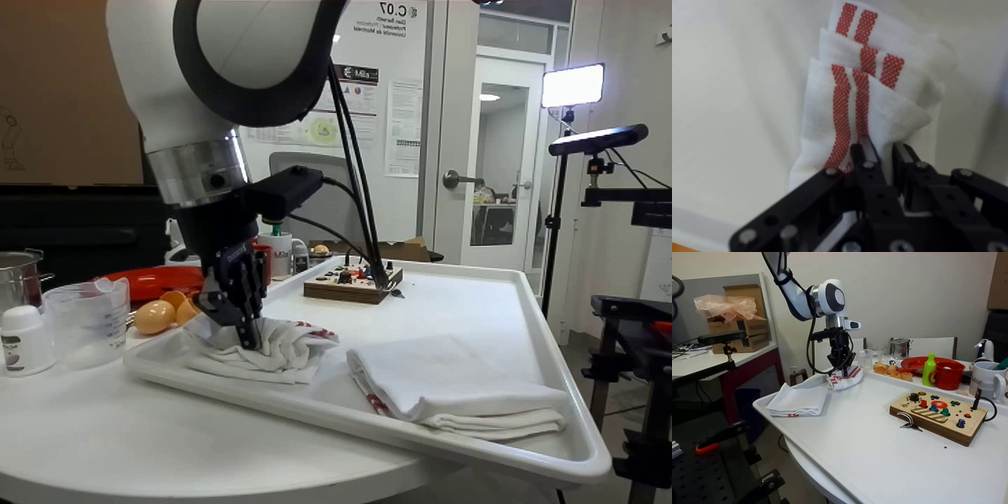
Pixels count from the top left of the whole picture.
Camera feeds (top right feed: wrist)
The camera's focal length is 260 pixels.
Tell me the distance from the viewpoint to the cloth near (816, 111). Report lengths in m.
Roughly 0.164 metres from the viewpoint.
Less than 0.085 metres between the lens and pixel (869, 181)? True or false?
False.
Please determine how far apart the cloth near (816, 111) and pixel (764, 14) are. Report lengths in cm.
It's about 9.1 centimetres.
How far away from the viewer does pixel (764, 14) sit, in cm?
19.3 centimetres, roughly.
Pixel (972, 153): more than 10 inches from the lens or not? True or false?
False.
